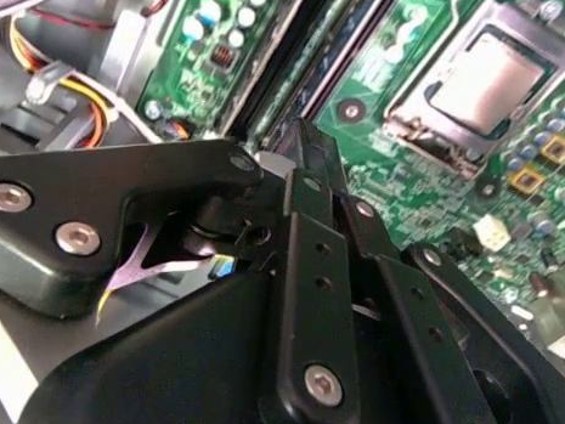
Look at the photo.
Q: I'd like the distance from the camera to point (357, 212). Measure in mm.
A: 127 millimeters
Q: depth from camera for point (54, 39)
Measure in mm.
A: 203 millimeters
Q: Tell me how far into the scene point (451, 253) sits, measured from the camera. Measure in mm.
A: 241 millimeters
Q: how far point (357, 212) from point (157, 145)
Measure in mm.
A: 54 millimeters
